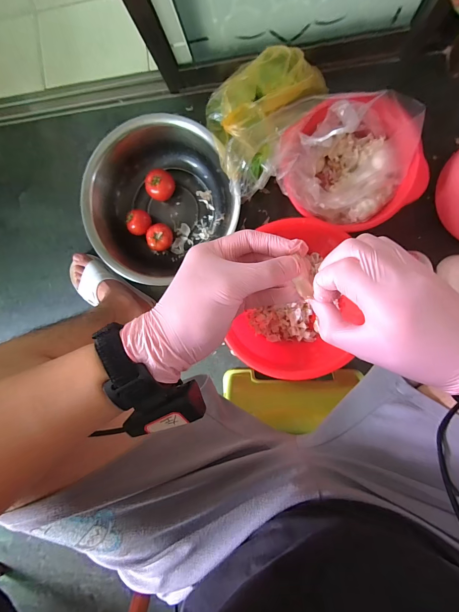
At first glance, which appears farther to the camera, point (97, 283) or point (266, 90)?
point (97, 283)

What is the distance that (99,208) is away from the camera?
2.328 feet

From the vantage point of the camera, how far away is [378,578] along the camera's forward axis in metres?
0.22

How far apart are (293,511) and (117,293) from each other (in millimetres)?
576

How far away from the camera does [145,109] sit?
0.79m

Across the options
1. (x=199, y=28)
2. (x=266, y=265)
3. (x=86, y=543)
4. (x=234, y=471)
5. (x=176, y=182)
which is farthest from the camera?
(x=176, y=182)

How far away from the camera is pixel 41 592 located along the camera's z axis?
941 millimetres

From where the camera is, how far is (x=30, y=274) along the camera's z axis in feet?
2.76

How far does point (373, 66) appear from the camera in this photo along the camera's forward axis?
707 millimetres

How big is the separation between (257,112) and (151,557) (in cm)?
68.5

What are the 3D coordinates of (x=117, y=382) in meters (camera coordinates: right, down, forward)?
(-0.084, 0.057, 0.219)

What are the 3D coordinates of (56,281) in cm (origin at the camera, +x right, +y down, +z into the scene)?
(-49.5, -6.9, 83.3)

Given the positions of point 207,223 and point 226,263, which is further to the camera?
point 207,223

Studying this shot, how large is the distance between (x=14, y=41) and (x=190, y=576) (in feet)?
4.46

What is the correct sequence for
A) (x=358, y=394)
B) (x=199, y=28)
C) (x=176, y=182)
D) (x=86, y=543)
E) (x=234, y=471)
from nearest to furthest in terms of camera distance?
(x=86, y=543) → (x=234, y=471) → (x=358, y=394) → (x=199, y=28) → (x=176, y=182)

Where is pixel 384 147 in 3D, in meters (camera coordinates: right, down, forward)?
(0.335, -0.341, 0.628)

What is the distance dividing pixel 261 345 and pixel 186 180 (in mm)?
465

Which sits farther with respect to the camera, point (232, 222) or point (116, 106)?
point (116, 106)

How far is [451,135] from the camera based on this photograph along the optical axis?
713mm

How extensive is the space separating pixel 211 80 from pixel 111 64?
41.6cm

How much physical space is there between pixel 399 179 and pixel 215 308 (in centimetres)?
62.1

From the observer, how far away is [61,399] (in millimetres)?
213

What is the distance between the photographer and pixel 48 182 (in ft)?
2.69
